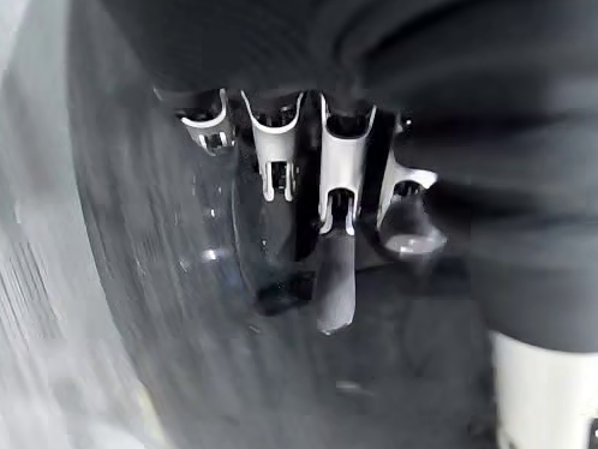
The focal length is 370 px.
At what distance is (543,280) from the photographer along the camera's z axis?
0.064m

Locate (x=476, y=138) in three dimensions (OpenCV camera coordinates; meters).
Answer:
(0.029, -0.014, 0.061)

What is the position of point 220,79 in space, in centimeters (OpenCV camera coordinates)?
(-1.7, -3.2, 9.0)

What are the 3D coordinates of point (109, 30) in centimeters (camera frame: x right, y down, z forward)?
(-12.9, -13.1, 28.4)

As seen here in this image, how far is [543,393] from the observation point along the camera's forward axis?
74mm

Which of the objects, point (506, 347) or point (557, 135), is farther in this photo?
point (506, 347)

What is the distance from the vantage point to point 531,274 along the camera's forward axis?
2.55 inches

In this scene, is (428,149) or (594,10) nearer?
(594,10)

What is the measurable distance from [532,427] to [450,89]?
0.073m

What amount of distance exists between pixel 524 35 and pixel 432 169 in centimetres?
3.0

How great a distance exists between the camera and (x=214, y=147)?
0.147 metres

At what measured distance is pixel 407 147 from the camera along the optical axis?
0.078 m

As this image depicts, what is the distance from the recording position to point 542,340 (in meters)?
0.070

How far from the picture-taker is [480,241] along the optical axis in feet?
0.230

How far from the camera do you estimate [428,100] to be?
64 mm

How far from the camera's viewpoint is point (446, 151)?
2.65 inches

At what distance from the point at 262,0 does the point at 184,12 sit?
16 mm

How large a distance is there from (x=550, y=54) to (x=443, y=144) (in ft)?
0.074

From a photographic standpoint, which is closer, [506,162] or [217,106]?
[506,162]

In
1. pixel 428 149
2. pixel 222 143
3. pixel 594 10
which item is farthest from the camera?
pixel 222 143

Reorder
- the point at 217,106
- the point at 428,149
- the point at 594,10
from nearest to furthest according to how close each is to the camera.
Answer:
the point at 594,10, the point at 428,149, the point at 217,106

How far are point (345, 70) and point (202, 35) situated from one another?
0.093 ft

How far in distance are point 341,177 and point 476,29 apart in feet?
0.251
